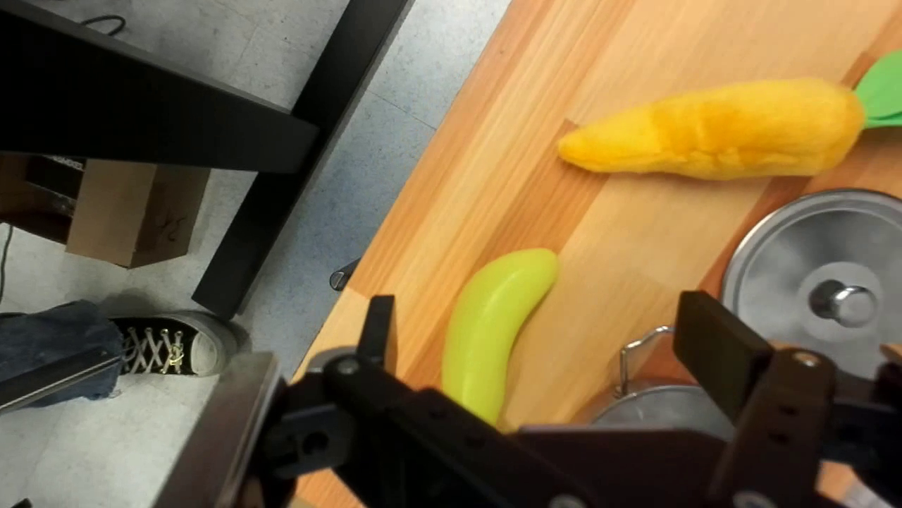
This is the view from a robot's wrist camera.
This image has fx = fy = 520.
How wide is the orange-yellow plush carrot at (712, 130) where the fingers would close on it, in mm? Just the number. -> 34
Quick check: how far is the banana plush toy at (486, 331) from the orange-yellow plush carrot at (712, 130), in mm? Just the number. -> 118
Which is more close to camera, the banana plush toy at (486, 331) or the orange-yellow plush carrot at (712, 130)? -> orange-yellow plush carrot
